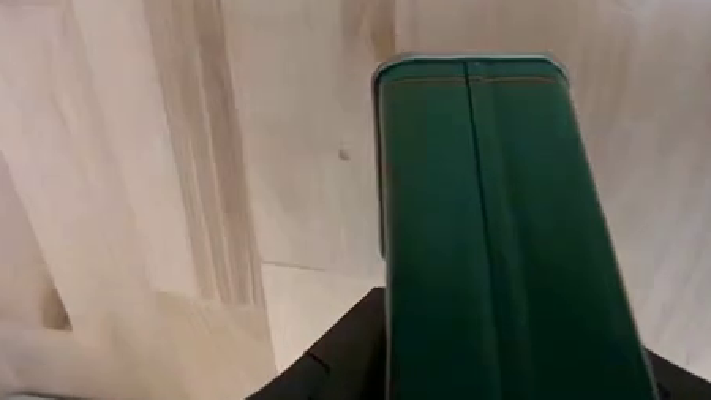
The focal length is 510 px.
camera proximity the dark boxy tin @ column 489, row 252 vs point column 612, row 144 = dark boxy tin @ column 489, row 252
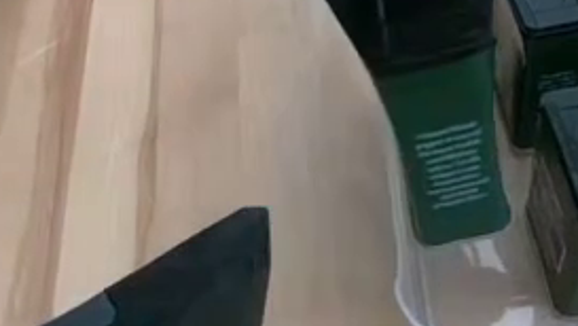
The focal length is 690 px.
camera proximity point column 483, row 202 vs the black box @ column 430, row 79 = black box @ column 430, row 79
